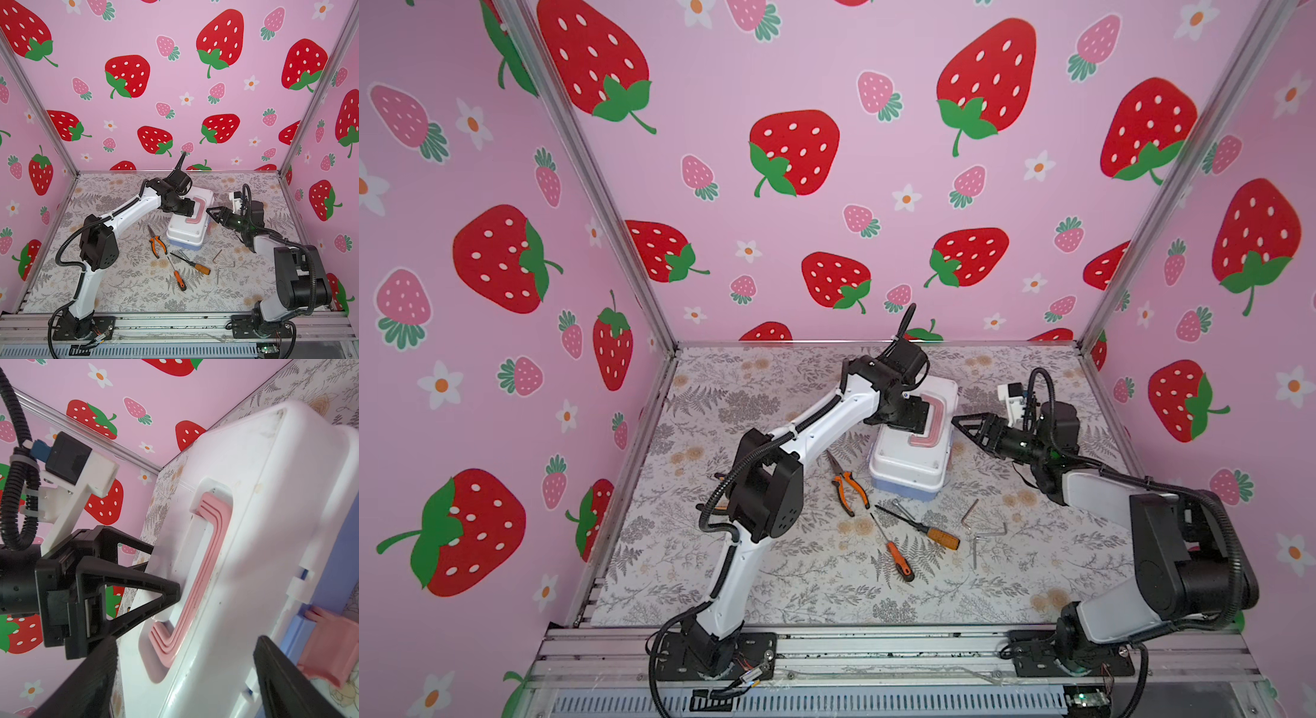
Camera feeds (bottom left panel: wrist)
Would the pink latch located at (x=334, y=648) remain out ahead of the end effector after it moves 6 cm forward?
no
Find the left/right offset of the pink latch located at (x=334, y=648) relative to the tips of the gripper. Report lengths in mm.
Looks like 111 mm right.
